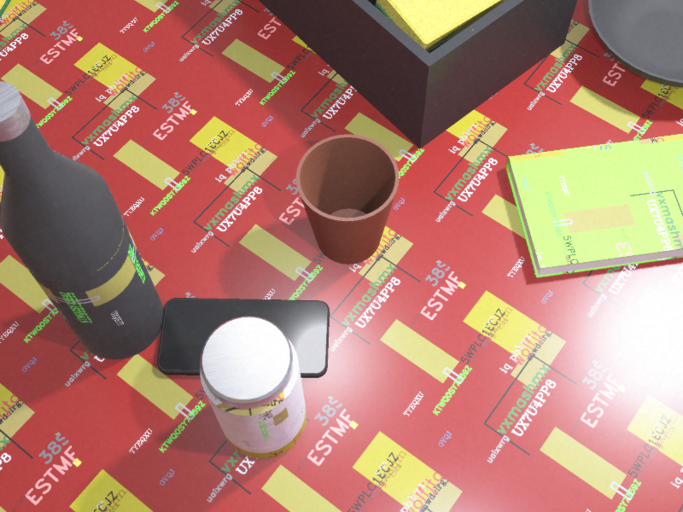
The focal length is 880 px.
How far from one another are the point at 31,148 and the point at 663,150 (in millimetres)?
564

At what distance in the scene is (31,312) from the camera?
0.768 m

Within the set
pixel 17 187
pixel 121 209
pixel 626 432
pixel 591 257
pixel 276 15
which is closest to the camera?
pixel 17 187

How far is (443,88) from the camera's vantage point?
0.784 meters

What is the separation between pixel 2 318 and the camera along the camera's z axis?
766 millimetres

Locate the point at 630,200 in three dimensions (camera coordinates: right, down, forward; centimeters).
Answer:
(25.9, -5.0, 79.0)

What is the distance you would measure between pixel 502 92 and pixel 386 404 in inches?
13.48

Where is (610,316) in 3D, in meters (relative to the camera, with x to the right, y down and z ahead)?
(0.231, 0.052, 0.758)

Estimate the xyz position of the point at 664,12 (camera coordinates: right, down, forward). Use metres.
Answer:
(0.334, -0.252, 0.913)

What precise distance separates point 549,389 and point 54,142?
516 millimetres

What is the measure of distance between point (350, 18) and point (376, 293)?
0.819 feet

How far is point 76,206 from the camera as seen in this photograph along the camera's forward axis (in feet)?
1.874

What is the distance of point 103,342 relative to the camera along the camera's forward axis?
71.3cm

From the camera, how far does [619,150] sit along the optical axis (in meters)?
0.815

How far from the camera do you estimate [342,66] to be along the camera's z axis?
0.869 meters

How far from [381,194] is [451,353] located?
5.87 inches

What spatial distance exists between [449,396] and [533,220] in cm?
17.7

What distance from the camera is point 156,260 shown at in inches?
31.11

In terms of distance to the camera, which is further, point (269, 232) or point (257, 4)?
point (257, 4)

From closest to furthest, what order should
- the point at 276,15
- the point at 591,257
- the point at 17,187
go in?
the point at 17,187
the point at 591,257
the point at 276,15

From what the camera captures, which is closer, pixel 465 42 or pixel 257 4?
pixel 465 42

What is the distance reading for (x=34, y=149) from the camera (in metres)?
0.526
